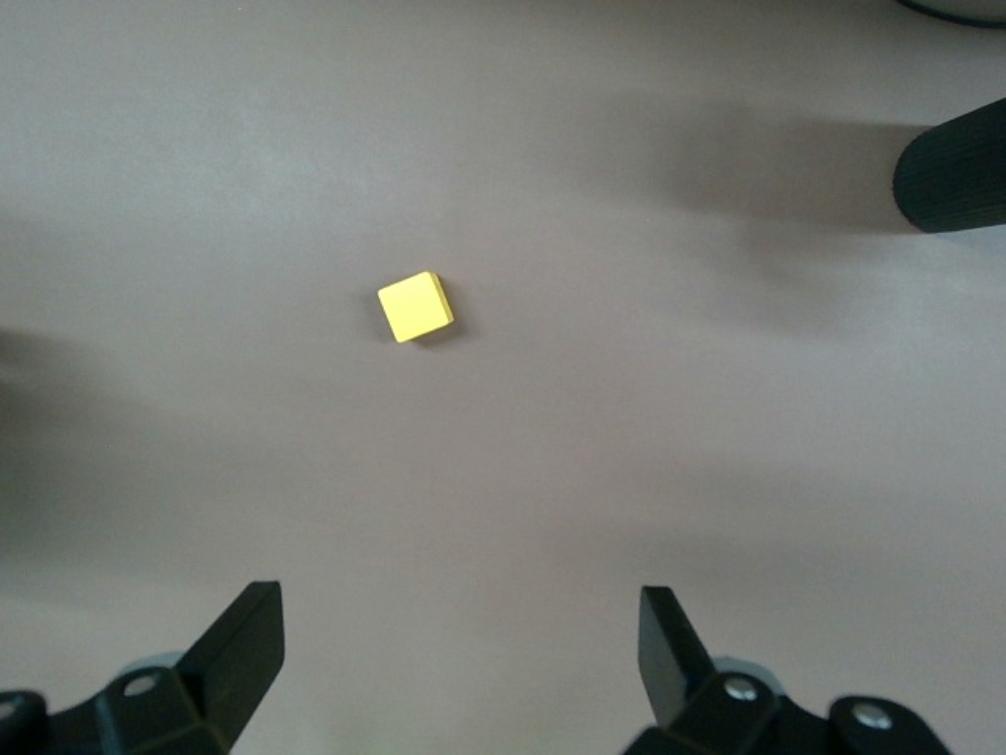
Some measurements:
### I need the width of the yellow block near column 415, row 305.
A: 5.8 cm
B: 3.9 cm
A

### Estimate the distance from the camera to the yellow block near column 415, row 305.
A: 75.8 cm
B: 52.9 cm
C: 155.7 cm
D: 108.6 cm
B

